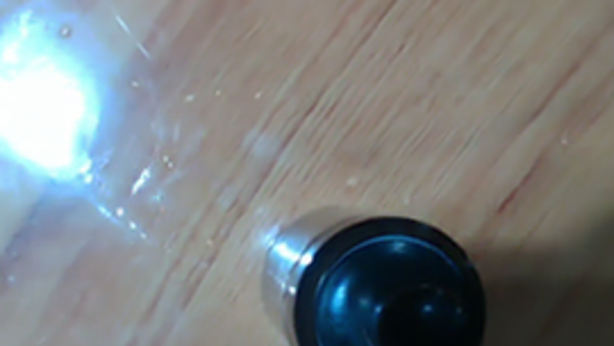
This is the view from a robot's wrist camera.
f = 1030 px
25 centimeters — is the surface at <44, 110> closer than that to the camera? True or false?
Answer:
false
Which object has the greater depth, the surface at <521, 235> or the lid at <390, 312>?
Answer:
surface at <521, 235>
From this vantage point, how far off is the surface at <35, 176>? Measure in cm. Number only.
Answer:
43.4
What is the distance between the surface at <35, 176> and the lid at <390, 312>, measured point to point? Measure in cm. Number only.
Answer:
19.6
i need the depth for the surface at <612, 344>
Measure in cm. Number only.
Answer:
47.1
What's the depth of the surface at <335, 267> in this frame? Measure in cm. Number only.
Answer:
33.7
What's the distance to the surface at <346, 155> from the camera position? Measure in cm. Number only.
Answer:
45.4
